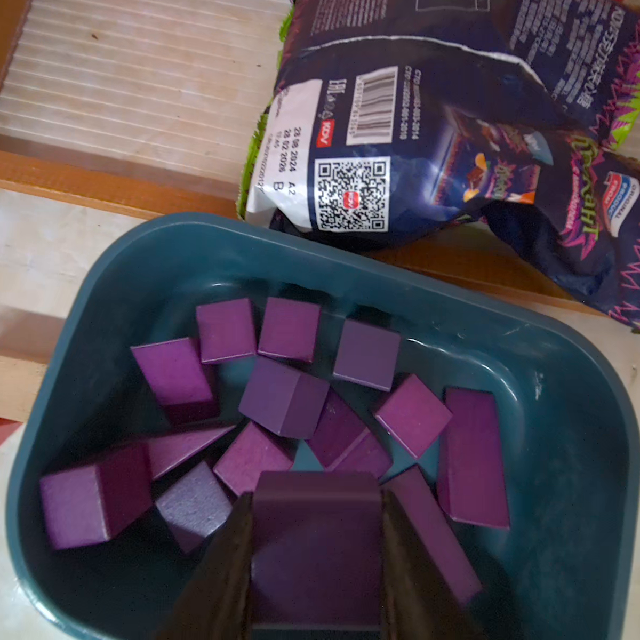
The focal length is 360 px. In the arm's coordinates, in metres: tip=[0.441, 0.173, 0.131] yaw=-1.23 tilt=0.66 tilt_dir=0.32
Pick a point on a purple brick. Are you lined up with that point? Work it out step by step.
Purple brick: at (471, 478)
Going straight down, the gripper lands at: (314, 512)
Offset right in the image: about 0.084 m
Offset up in the image: about -0.013 m (measured in the arm's xy plane; from this camera angle, the point appears above the landing spot)
Image right, in the arm's axes = (cos(yaw), sin(yaw)) = (cos(-1.23), sin(-1.23)) = (0.334, -0.942)
Image up, in the arm's axes = (-sin(yaw), cos(yaw)) = (0.942, 0.334)
Move = offset right * image right + offset up * image up = 0.084 * (0.334, -0.942) + (-0.013) * (0.942, 0.334) = (0.016, -0.083) m
Goal = tip + move = (0.441, 0.173) + (0.016, -0.083) = (0.457, 0.090) m
Distance to move = sqrt(0.016^2 + (-0.083)^2) = 0.085 m
Lined up (within 0.02 m)? 0.085 >= 0.02, so no
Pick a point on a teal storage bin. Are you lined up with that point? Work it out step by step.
Teal storage bin: at (553, 567)
Going straight down, the gripper lands at: (314, 512)
Offset right in the image: about 0.113 m
Offset up in the image: about -0.046 m
Image right, in the arm's axes = (cos(yaw), sin(yaw)) = (cos(-1.23), sin(-1.23)) = (0.334, -0.942)
Image up, in the arm's axes = (-sin(yaw), cos(yaw)) = (0.942, 0.334)
Move = offset right * image right + offset up * image up = 0.113 * (0.334, -0.942) + (-0.046) * (0.942, 0.334) = (-0.006, -0.122) m
Goal = tip + move = (0.441, 0.173) + (-0.006, -0.122) = (0.435, 0.051) m
Distance to move = sqrt((-0.006)^2 + (-0.122)^2) = 0.122 m
Lined up (within 0.02 m)? 0.122 >= 0.02, so no
